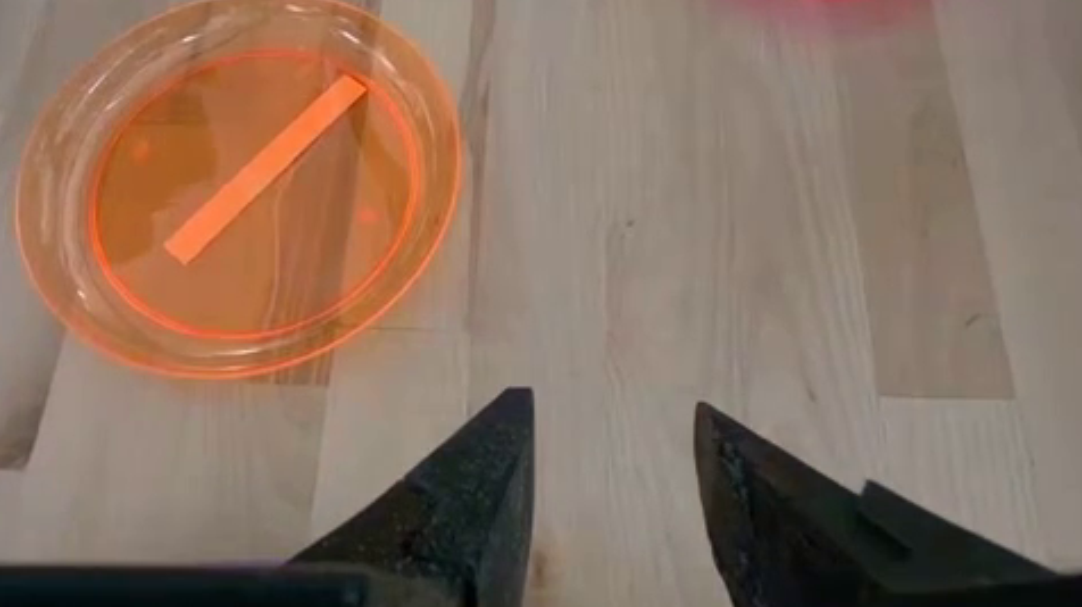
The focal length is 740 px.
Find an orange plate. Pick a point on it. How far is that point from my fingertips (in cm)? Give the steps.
Where the fingertips would meet: pixel (608, 413), depth ≈ 10.9 cm
Orange plate: pixel (189, 148), depth ≈ 27.8 cm
Ahead = object depth - fingertip depth = 27.8 - 10.9 = 16.9 cm
Right of the fingertips ≈ -14.2 cm
Down from the fingertips ≈ -7.1 cm
Straight-line distance = sqrt(ahead^2 + right^2 + down^2) = sqrt(16.9^2 + (-14.2)^2 + (-7.1)^2) = 23.2 cm
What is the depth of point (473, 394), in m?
0.246
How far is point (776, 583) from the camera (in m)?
0.077
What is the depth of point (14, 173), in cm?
27.4
